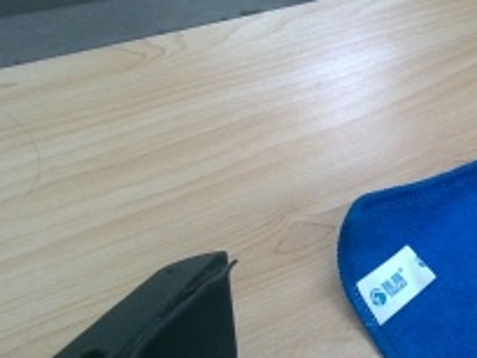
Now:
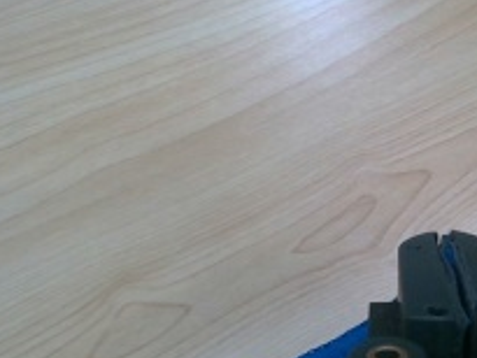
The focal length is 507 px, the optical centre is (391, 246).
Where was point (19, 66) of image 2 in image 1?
[212, 85]
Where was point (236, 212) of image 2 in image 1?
[359, 176]
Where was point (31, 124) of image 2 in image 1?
[224, 119]
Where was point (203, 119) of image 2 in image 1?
[332, 122]
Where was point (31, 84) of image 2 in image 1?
[221, 96]
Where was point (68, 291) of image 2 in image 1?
[259, 213]
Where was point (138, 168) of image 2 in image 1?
[294, 147]
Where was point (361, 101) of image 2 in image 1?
[435, 116]
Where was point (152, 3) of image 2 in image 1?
[291, 51]
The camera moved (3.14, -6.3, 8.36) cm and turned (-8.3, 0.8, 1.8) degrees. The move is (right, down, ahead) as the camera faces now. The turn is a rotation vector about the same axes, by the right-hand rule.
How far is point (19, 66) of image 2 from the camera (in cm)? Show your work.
In image 1: (212, 85)
Lens distortion: small
Without the rotation = (212, 85) rotated by (8.3, -0.8, -1.8) degrees = (187, 5)
Shift in x = 187 - 19 = 168 px
Pixels from centre = 187 - 391 = -204 px
Depth = (focal length × move right - pixels from centre × move ahead) / shift = (507 × 3.14 - (-204) × 8.36) / 168 = (1591.98 - (-1705.44)) / 168 = 3297.42 / 168 = 19.6 cm
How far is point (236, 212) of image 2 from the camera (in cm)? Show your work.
In image 1: (359, 176)
Lens distortion: small
Without the rotation = (359, 176) rotated by (8.3, -0.8, -1.8) degrees = (347, 100)
Shift in y = 100 - 212 = -112 px
Pixels from centre = 100 - 246 = -146 px
Depth = (focal length × move down - pixels from centre × move ahead) / shift = (507 × (-6.3) - (-146) × 8.36) / (-112) = (-3194.1 - (-1220.56)) / (-112) = -1973.54 / (-112) = 17.6 cm
